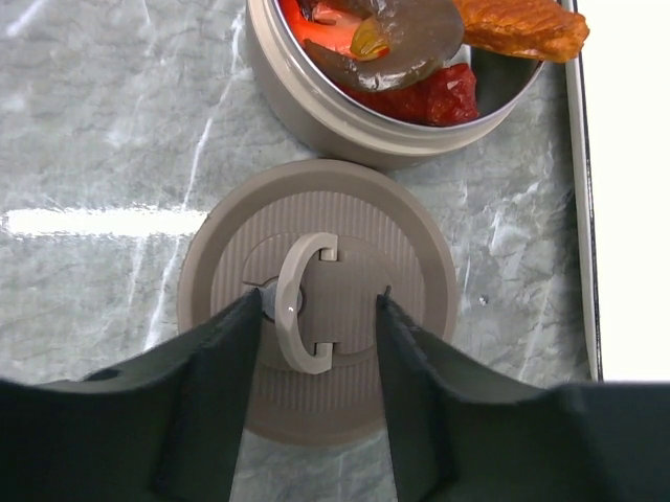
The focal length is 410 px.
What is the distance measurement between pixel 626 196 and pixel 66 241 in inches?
10.43

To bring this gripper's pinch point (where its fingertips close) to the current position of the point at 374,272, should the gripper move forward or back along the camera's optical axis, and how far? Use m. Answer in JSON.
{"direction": "forward", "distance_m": 0.023}

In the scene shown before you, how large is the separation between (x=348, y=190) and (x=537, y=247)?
111 mm

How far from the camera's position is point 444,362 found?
3.35 inches

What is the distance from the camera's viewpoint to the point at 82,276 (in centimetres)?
15.8

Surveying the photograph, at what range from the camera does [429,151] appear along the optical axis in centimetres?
14.9

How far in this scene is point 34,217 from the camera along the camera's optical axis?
0.508 feet

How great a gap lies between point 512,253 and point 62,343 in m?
0.206

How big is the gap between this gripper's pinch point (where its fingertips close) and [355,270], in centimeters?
2.7

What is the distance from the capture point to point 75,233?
158 millimetres

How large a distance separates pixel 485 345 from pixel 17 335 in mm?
202

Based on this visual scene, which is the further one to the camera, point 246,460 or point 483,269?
point 483,269

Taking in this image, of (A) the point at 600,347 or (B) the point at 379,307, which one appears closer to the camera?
(B) the point at 379,307

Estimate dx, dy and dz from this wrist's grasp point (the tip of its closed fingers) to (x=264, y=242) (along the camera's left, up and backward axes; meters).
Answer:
(0.021, 0.022, -0.012)

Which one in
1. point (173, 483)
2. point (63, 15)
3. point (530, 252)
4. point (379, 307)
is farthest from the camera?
point (530, 252)

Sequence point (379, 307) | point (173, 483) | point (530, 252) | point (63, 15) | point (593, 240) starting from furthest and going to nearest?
point (530, 252), point (593, 240), point (63, 15), point (379, 307), point (173, 483)

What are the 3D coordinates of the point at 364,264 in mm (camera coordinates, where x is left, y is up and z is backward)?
(-13, -4, -171)

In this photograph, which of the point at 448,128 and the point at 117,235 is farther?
the point at 117,235

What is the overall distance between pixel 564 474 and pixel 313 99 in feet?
0.429

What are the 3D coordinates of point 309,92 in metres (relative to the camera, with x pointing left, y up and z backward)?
(0.008, 0.054, -0.138)

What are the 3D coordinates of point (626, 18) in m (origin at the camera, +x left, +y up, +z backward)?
(-0.157, 0.126, -0.218)

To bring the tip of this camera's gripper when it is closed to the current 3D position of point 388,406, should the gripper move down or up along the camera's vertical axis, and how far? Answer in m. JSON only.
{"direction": "down", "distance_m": 0.023}

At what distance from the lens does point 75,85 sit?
0.160m

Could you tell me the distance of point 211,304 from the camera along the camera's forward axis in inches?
6.20

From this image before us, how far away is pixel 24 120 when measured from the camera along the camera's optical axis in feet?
0.508

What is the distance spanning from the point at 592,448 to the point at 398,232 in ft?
0.499

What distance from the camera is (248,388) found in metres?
0.128
